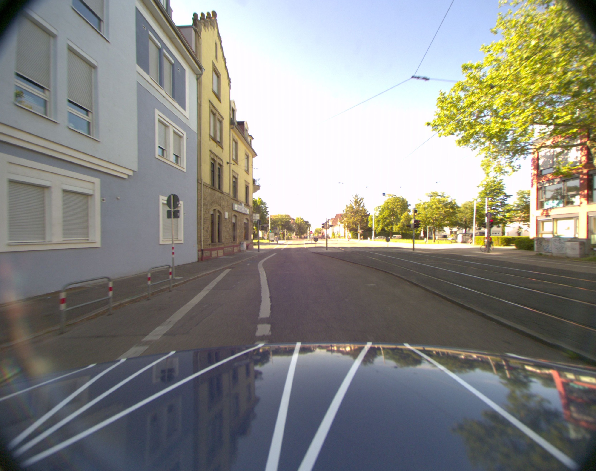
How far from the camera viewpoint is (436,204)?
1349 inches

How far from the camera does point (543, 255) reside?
1566cm

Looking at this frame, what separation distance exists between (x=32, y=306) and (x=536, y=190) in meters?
33.6

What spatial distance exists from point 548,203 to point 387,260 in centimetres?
1944

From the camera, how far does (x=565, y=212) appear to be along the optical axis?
1783 centimetres

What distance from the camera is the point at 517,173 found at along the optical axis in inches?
744

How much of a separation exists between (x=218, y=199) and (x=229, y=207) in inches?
83.9

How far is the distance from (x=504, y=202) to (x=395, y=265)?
124 feet

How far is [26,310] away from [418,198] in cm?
4321

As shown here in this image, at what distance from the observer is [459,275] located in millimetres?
7984

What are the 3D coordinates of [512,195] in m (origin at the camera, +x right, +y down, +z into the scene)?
(34.04, -6.78, 33.38)

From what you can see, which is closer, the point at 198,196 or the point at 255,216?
the point at 198,196

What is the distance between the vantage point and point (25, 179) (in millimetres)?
5192

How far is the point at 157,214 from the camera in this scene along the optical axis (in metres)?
9.60

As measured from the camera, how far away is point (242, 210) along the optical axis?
20.5 meters

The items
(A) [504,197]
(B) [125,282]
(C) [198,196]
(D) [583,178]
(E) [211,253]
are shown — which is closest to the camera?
(B) [125,282]

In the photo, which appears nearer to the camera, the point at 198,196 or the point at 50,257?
the point at 50,257

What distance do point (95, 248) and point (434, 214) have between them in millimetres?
39504

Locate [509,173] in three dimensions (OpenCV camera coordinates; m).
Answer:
(18.63, -5.65, 18.51)

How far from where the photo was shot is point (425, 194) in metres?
36.5

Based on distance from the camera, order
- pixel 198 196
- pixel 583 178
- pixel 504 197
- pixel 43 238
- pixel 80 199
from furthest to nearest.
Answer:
pixel 504 197
pixel 583 178
pixel 198 196
pixel 80 199
pixel 43 238

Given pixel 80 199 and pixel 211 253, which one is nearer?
pixel 80 199

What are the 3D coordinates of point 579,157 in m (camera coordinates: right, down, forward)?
(22.56, -6.48, 16.84)
